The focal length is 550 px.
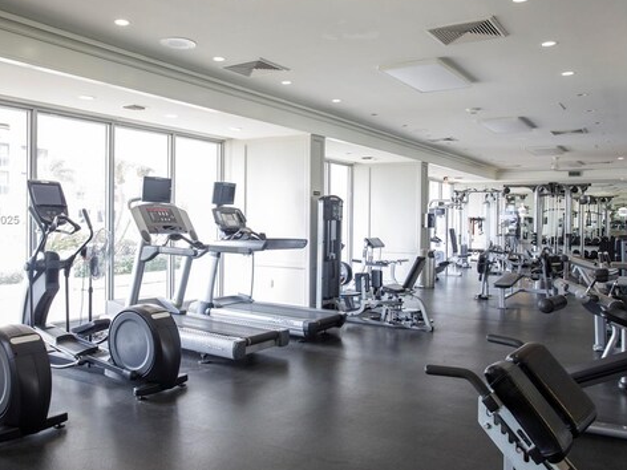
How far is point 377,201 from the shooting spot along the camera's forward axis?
12.3 metres

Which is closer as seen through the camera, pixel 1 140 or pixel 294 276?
pixel 1 140

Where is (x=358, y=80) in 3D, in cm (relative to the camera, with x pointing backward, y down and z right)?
(-621, -176, 50)

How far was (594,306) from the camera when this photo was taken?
14.1 feet

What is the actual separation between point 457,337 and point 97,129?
5297 mm

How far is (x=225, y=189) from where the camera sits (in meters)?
6.56

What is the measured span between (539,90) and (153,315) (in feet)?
17.3

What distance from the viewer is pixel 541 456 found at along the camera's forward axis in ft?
6.23

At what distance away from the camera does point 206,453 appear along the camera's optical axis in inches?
129

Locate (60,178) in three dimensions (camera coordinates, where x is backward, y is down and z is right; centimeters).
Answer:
(-648, -69, -311)

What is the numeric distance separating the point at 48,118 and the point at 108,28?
241cm

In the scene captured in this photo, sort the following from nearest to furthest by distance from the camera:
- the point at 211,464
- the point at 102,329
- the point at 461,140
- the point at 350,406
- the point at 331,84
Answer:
the point at 211,464, the point at 350,406, the point at 102,329, the point at 331,84, the point at 461,140

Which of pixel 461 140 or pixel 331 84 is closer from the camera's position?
pixel 331 84

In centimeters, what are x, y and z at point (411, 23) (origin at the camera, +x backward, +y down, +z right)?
(-437, -169, 77)

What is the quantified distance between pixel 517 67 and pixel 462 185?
538 inches

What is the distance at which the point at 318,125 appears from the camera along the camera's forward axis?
8056mm

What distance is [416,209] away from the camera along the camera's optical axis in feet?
38.9

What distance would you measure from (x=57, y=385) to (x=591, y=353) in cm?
543

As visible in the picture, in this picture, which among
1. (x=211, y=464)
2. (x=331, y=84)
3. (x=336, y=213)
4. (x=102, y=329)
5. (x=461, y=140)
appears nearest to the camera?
(x=211, y=464)

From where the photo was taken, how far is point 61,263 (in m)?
4.92

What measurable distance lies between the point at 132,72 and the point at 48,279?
2137mm

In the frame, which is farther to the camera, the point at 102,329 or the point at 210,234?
the point at 210,234

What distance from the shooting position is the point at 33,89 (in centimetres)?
524
